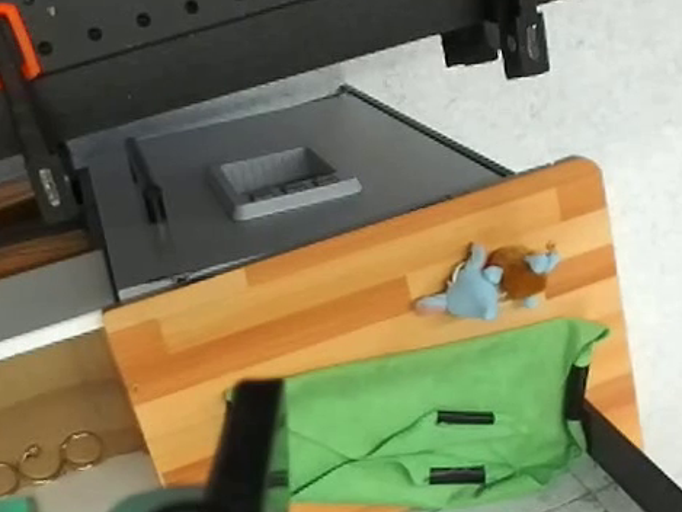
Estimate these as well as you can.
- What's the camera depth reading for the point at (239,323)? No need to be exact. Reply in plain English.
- The camera sees the point at (239,323) at a depth of 809 mm.
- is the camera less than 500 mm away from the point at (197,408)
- No
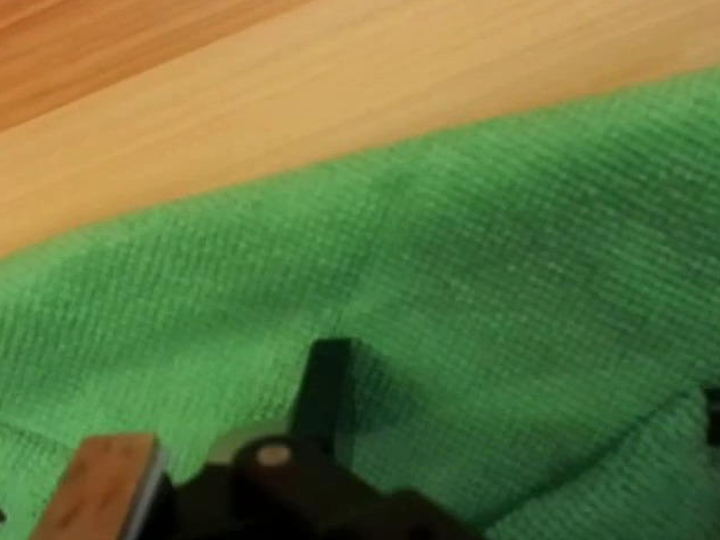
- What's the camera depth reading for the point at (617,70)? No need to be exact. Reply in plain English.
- The camera sees the point at (617,70) at a depth of 155 mm.
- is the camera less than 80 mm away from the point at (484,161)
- No
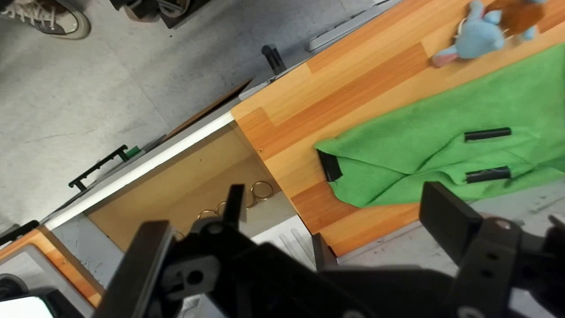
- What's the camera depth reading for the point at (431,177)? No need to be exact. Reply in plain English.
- The camera sees the point at (431,177) at a depth of 429 mm.
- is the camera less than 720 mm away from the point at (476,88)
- Yes
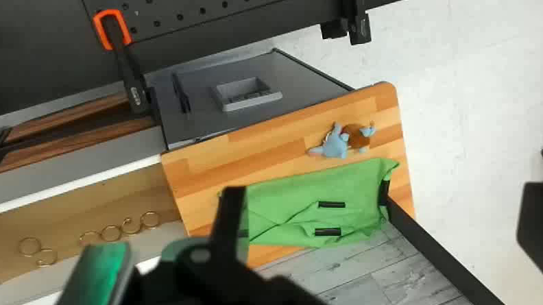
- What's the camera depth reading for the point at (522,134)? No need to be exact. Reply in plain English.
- The camera sees the point at (522,134) at a depth of 1888 mm.
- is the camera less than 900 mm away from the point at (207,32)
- Yes
